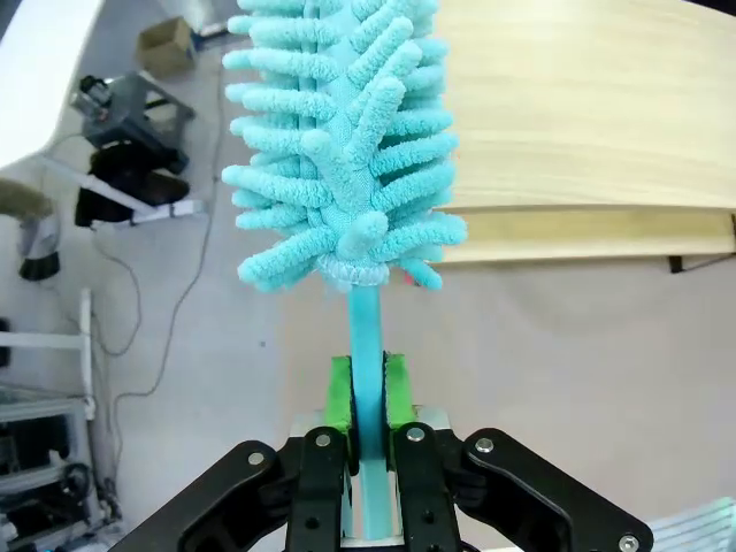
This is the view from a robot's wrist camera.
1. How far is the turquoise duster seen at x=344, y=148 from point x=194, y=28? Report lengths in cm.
approx. 218.5 centimeters
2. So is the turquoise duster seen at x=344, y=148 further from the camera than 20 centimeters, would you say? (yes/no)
no
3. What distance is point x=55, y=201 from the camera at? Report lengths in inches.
approx. 68.0 inches
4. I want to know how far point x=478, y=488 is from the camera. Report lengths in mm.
approx. 96 millimeters
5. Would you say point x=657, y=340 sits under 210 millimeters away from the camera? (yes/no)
no
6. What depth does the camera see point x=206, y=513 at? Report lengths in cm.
approx. 7.8 centimeters
